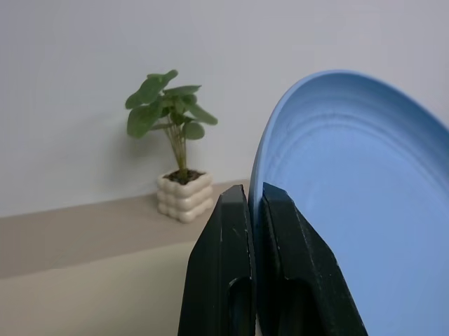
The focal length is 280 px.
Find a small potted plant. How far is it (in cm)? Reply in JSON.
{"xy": [170, 111], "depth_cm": 50.2}
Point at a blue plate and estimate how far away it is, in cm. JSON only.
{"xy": [354, 150], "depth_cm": 16.3}
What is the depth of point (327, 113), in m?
0.157
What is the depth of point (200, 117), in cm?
49.3
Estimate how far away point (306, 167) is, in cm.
13.8
